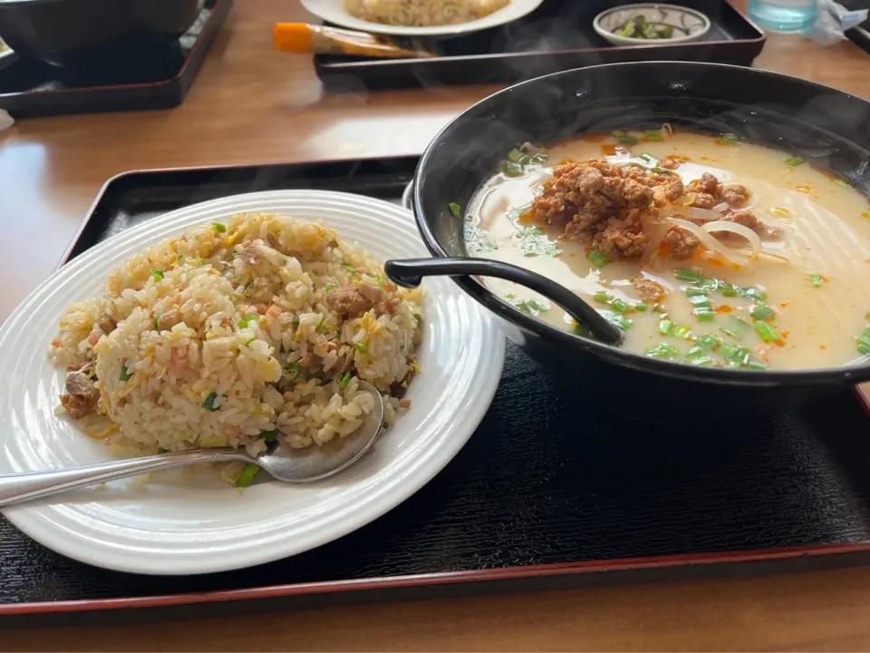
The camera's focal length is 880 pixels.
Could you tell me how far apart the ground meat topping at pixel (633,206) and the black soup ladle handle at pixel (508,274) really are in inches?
5.1 in or so.
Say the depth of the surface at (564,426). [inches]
The camera is 17.2 in from the surface at (564,426).
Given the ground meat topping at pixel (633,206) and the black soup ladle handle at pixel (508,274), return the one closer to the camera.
That would be the black soup ladle handle.
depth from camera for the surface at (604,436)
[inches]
Roughly 16.9 in from the viewpoint.
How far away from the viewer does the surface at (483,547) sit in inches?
About 15.3 in from the camera.
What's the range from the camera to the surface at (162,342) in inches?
Close to 16.7 in.
